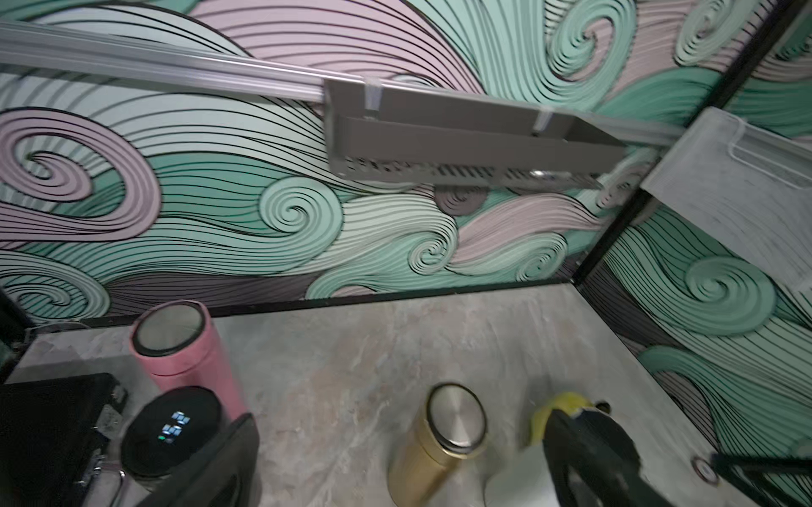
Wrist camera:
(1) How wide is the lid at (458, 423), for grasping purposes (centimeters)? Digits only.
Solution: 5
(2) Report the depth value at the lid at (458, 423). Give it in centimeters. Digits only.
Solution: 25
